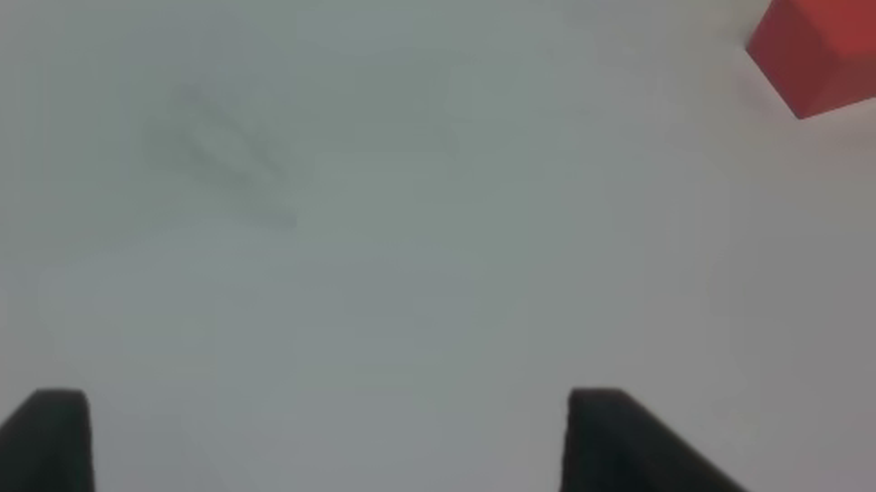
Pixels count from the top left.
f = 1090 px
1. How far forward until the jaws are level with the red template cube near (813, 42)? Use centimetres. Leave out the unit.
29.9
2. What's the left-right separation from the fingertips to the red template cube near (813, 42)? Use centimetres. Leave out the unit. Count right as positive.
19.0
